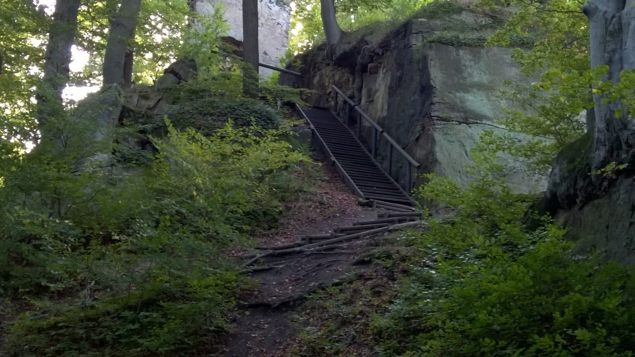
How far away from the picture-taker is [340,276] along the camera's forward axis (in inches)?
425

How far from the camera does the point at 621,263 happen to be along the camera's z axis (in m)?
7.45

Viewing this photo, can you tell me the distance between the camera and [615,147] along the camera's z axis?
8098 millimetres

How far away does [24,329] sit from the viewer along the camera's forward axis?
9419mm

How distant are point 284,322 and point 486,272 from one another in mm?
3635

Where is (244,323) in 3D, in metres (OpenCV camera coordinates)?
(-0.92, 1.86, 9.90)

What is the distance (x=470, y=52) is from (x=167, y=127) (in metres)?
7.52

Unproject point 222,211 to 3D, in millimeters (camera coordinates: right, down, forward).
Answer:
(-1528, 530, 12569)

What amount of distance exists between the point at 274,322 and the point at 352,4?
50.0 feet

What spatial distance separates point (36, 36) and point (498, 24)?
436 inches

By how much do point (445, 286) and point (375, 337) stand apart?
1085 millimetres

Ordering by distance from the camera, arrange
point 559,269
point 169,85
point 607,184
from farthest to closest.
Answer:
point 169,85
point 607,184
point 559,269

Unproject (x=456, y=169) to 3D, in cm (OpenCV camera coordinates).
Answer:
(318, -21, 1721)

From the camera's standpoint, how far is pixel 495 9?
63.5 feet

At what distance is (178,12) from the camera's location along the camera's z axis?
22408mm

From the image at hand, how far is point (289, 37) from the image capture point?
36.8 m

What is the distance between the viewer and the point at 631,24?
8.22 m

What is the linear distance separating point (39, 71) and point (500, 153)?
940cm

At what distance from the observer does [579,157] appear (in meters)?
9.01

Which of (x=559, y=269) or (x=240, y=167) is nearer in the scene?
(x=559, y=269)

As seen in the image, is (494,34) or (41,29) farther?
(41,29)

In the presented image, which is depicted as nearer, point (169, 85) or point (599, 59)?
point (599, 59)

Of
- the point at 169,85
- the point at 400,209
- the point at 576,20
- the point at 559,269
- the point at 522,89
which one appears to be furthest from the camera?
the point at 169,85
